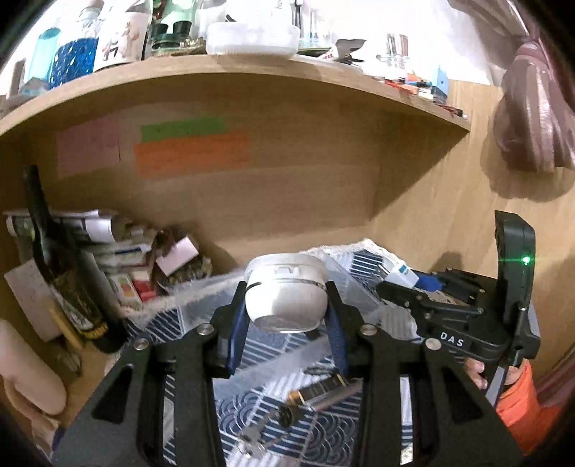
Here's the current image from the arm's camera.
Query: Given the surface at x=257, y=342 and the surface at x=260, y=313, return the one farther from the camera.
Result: The surface at x=257, y=342, by depth.
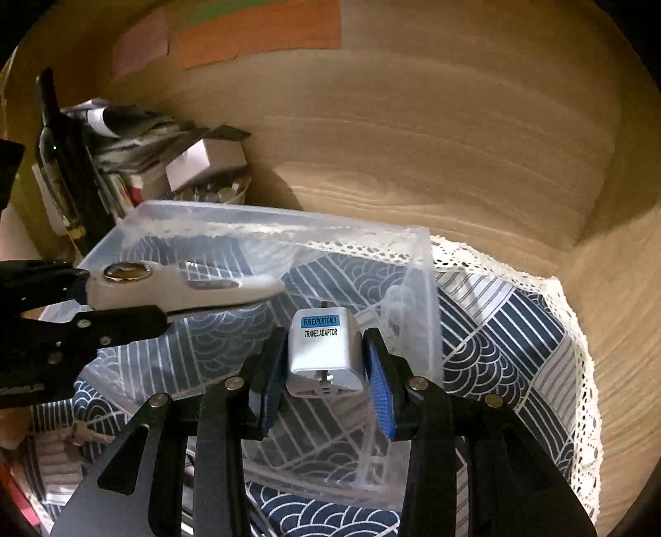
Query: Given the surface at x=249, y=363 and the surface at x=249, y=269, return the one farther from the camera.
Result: The surface at x=249, y=269, by depth.
